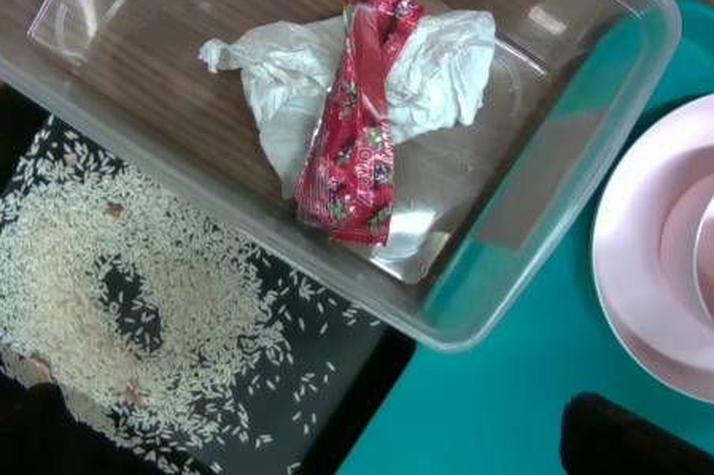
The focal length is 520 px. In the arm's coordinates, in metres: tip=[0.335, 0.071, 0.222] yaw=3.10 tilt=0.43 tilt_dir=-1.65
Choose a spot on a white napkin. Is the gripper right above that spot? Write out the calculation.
White napkin: pixel (287, 54)
Going straight down, the gripper lands at: (311, 276)
Gap right in the image ≈ -0.014 m
Gap up in the image ≈ 0.118 m
Image right, in the arm's axes = (cos(yaw), sin(yaw)) = (cos(3.10), sin(3.10)) = (-0.999, 0.042)
Image up, in the arm's axes = (-sin(yaw), cos(yaw)) = (-0.042, -0.999)
Move = gap right × image right + gap up × image up = -0.014 × (-0.999, 0.042) + 0.118 × (-0.042, -0.999) = (0.009, -0.118) m
New position = tip + move = (0.335, 0.071) + (0.009, -0.118) = (0.344, -0.047) m
Length of the move = √(0.009² + (-0.118)²) = 0.118 m
Lined up (within 0.02 m)? 0.118 ≥ 0.02, so no
